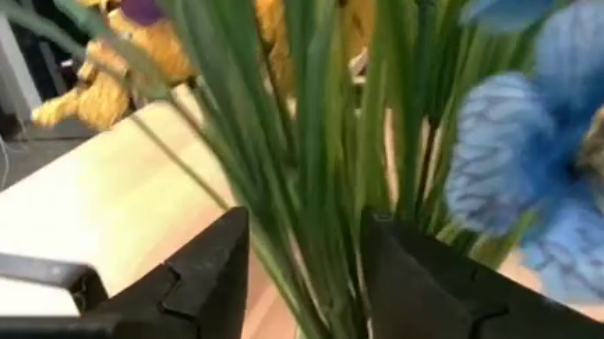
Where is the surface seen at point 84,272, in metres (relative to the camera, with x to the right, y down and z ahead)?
(-0.067, 0.032, 0.134)

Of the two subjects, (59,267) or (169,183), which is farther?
(169,183)

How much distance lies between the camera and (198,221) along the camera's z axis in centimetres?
22.2

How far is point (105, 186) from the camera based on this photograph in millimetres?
282

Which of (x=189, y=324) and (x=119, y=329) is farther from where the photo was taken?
(x=189, y=324)

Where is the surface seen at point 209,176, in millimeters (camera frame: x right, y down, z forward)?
(-55, 4, 266)

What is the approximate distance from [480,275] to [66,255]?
0.20 meters

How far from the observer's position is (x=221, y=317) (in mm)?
72

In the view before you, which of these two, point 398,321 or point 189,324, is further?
point 398,321

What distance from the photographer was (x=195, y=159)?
0.29 meters

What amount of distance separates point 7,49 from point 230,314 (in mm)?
4752

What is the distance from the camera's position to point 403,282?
88 millimetres

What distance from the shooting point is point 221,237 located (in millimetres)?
86

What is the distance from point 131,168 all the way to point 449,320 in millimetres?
270

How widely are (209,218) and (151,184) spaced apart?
0.07m

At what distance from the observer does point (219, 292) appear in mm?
70

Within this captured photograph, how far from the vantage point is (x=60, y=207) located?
0.27m

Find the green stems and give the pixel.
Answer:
(296, 176)
